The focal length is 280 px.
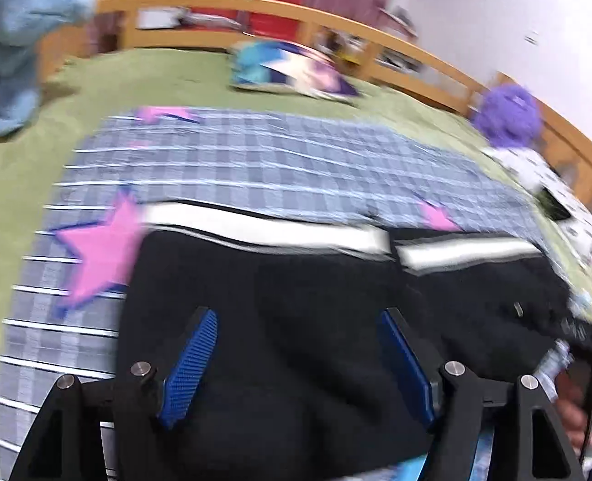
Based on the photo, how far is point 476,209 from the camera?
0.52 metres

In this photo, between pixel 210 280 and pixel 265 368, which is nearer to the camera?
pixel 265 368

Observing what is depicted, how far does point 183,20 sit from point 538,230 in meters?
2.05

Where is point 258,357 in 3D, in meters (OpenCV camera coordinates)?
(-0.026, 0.081, 0.182)

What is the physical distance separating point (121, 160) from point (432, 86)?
135.2cm

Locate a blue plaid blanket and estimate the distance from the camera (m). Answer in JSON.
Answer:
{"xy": [256, 159], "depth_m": 0.390}

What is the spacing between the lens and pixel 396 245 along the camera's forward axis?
1.114 feet

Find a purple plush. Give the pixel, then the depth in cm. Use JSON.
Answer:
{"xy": [508, 113], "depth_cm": 96.9}

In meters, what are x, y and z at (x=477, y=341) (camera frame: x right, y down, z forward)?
(0.212, 0.119, 0.266)

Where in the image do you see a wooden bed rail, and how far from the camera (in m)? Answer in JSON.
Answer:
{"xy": [348, 26], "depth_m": 0.821}

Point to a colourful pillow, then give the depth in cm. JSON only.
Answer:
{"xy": [293, 72], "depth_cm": 65.7}

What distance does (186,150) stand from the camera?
36.8 centimetres

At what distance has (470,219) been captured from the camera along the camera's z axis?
48.0cm

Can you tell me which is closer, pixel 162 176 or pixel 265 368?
pixel 265 368

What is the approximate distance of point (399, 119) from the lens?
80.0 cm

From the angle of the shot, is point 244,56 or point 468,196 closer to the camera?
point 468,196

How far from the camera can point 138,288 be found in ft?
0.70

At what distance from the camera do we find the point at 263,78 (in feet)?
2.05

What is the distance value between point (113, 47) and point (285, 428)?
1.99 m

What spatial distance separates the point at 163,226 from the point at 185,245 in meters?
0.04

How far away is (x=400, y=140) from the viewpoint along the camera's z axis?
0.61 metres

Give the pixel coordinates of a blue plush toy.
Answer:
(19, 35)
